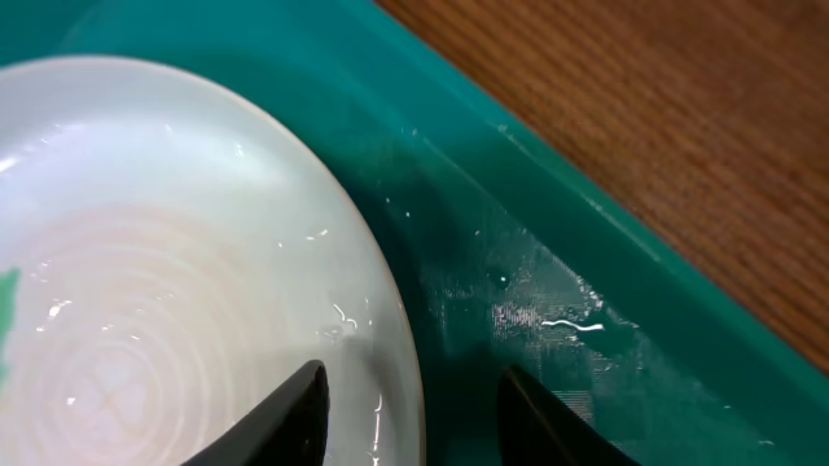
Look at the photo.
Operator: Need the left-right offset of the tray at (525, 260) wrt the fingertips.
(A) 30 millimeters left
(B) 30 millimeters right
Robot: B
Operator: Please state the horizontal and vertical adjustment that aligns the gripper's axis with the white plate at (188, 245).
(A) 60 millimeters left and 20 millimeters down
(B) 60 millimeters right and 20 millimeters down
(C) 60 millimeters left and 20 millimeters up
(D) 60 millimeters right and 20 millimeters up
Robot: C
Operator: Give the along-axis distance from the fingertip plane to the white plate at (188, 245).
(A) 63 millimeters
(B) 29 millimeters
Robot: B
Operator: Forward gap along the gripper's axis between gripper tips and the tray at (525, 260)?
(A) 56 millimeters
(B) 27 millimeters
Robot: B
